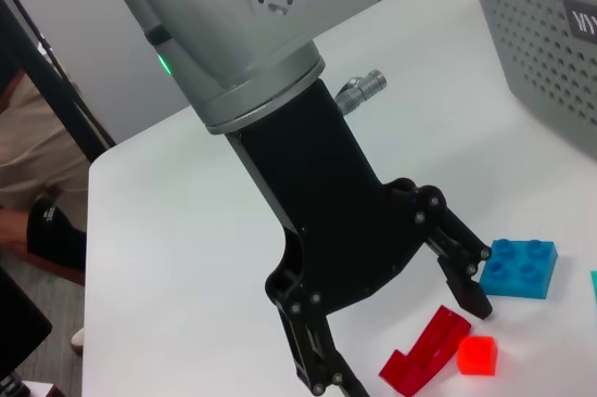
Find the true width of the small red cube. about 2 centimeters
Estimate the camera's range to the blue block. about 34 centimeters
